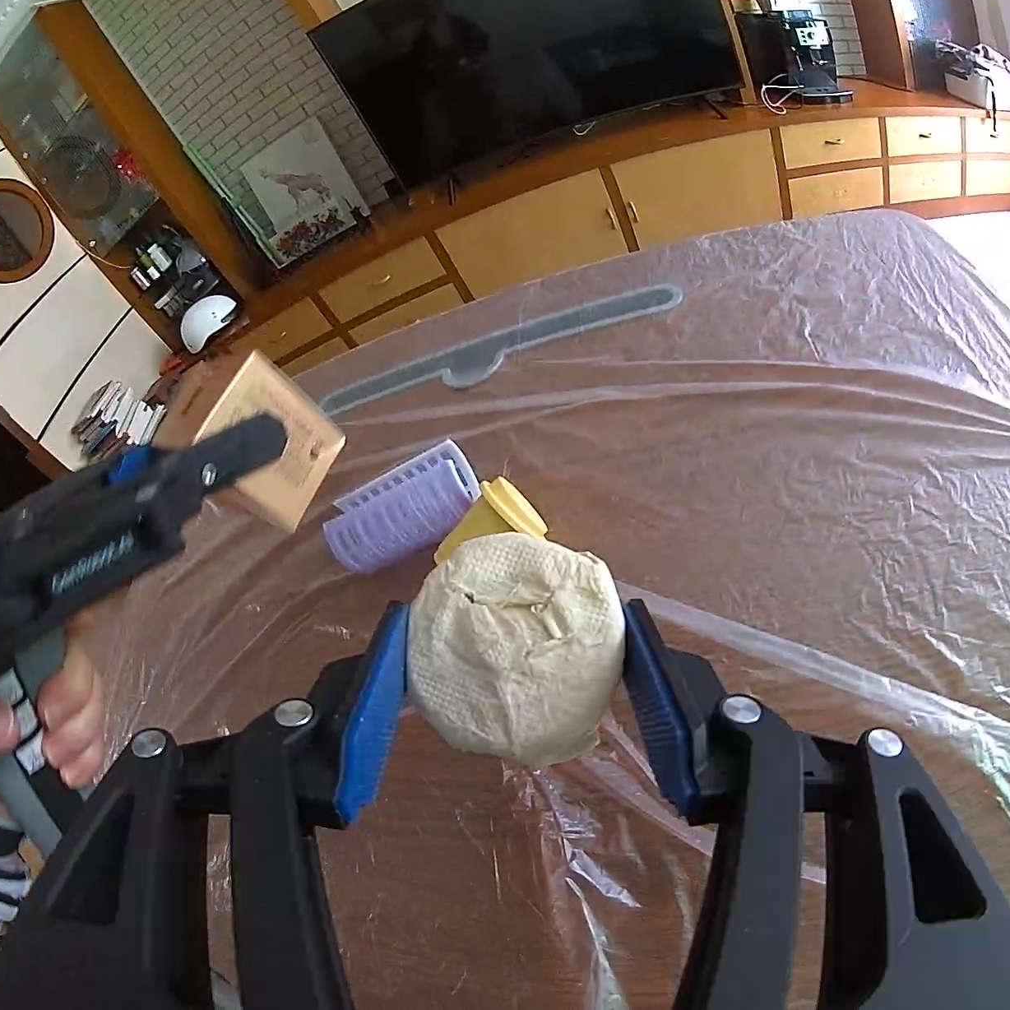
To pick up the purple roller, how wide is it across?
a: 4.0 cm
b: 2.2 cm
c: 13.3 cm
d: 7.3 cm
a
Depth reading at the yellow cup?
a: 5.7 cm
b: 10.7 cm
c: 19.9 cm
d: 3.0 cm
c
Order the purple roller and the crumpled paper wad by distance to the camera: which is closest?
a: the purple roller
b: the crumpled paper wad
b
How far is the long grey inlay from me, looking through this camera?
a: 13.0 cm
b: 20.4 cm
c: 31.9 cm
c
